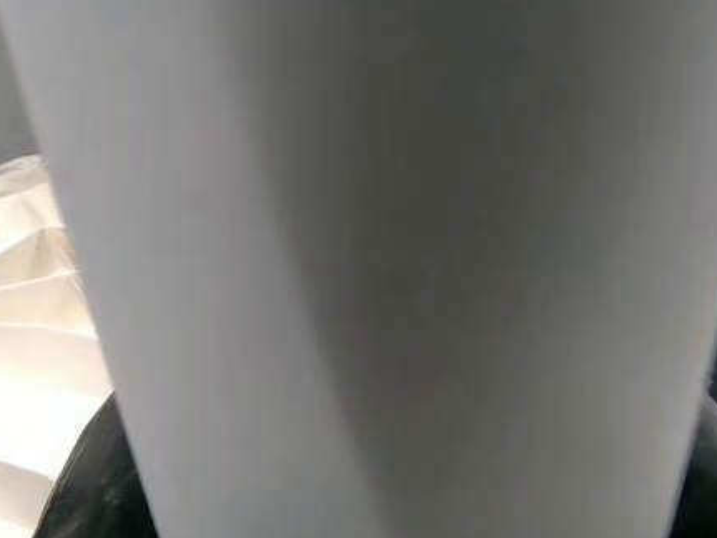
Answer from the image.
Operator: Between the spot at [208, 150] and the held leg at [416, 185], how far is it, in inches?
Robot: 0.6 in
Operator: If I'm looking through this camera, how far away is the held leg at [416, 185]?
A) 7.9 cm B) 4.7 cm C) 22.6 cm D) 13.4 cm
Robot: B) 4.7 cm
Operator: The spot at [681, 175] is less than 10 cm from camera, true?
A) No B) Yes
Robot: B) Yes
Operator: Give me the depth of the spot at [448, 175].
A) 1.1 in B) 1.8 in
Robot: B) 1.8 in
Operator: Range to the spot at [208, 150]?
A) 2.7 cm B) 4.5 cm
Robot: B) 4.5 cm
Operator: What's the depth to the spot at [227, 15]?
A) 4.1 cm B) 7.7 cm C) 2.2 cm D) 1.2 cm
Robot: A) 4.1 cm
